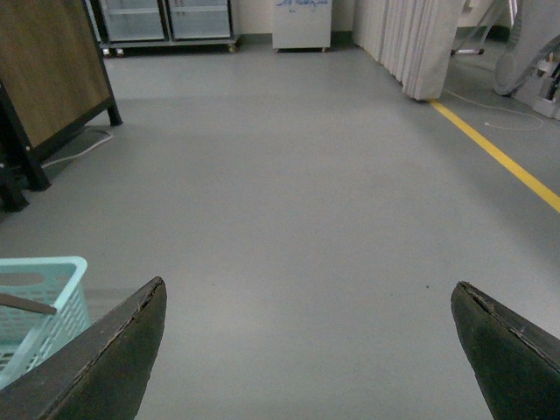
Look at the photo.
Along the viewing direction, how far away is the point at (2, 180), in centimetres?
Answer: 110.4 centimetres
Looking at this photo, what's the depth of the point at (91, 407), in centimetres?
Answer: 6.7 centimetres
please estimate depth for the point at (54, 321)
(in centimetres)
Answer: 55.4 centimetres
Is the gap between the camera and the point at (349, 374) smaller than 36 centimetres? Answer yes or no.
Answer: No
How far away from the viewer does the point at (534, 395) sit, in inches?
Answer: 2.8 inches
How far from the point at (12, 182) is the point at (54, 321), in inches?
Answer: 32.8 inches
